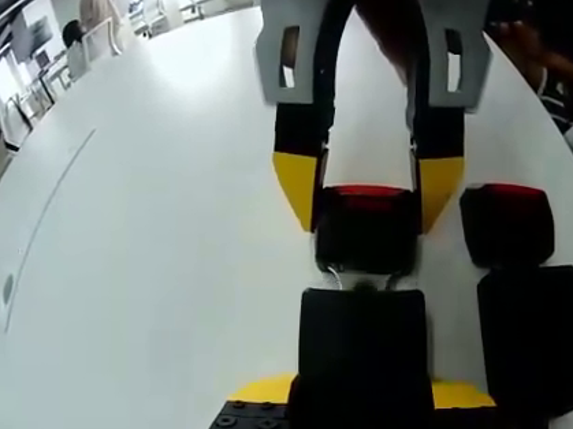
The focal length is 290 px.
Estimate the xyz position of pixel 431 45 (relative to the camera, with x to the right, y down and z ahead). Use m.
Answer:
(0.052, -0.069, 0.090)

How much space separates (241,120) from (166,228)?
0.361 ft

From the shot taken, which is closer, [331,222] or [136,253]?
[331,222]

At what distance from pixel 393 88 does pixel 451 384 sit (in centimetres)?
23.6

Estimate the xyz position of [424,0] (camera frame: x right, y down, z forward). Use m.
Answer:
(0.045, -0.085, 0.080)

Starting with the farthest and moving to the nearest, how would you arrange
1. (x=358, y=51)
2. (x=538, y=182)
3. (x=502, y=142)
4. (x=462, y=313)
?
(x=358, y=51)
(x=502, y=142)
(x=538, y=182)
(x=462, y=313)

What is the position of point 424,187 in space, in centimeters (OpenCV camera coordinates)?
(6.0, -1.3, 11.7)

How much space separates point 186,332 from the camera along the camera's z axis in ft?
0.472

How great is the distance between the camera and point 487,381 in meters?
0.087

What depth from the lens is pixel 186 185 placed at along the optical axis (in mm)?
208

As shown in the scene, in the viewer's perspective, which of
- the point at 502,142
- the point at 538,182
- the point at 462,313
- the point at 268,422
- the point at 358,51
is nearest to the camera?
the point at 268,422

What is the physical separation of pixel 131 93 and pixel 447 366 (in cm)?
48.1

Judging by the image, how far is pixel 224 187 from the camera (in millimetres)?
196

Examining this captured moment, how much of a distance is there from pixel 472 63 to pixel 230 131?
0.615 ft

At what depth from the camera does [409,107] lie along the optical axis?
0.113 meters

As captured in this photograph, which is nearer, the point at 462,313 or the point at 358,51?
the point at 462,313

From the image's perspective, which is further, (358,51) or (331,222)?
(358,51)

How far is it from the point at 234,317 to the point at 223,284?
2.0 cm

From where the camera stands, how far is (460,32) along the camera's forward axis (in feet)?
0.273

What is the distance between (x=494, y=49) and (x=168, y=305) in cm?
45.4

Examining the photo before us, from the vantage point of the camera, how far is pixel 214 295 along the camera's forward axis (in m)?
0.153

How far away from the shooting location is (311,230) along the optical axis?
0.478 feet

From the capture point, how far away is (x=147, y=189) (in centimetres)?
21.8
